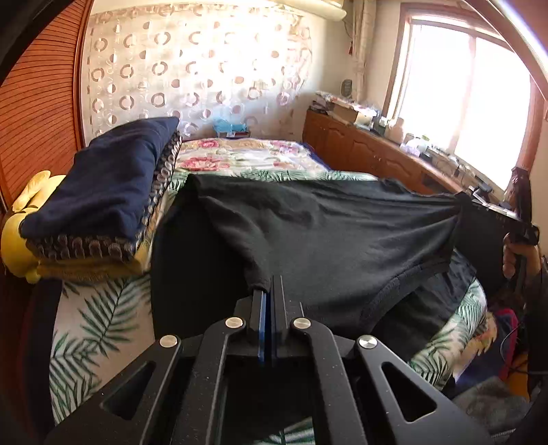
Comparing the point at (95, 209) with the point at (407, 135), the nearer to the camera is the point at (95, 209).
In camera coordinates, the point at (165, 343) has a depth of 6 cm.
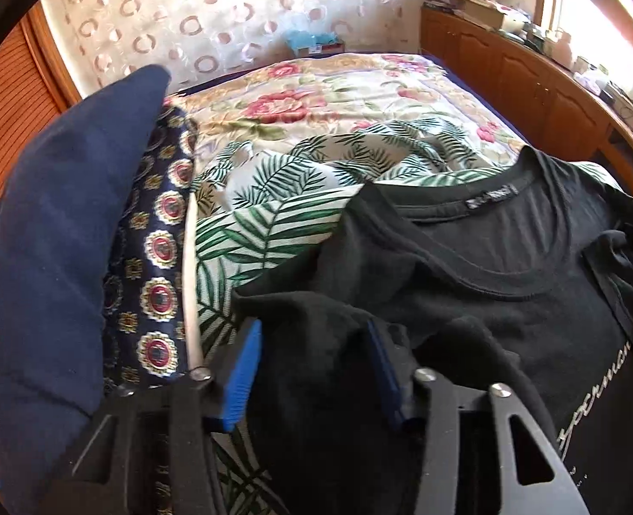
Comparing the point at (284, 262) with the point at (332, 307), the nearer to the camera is the point at (332, 307).
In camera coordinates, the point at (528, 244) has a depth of 14 cm.
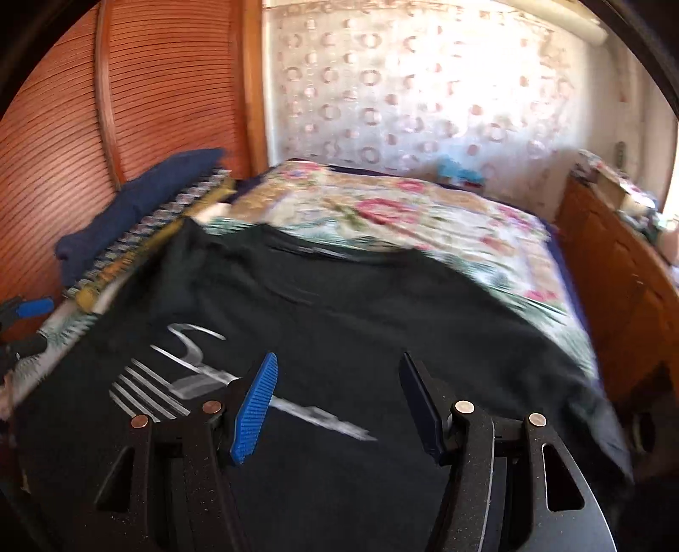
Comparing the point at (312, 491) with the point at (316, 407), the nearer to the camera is the point at (312, 491).
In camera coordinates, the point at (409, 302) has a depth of 24 cm.
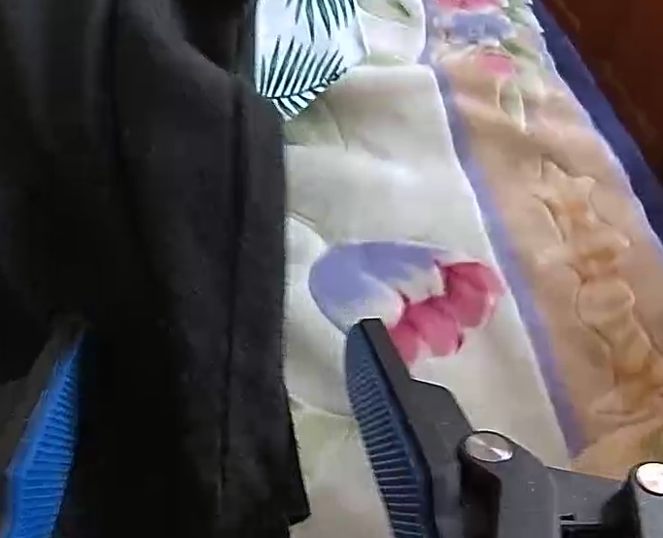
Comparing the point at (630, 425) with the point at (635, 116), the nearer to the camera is the point at (630, 425).
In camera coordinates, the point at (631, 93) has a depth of 124 cm.
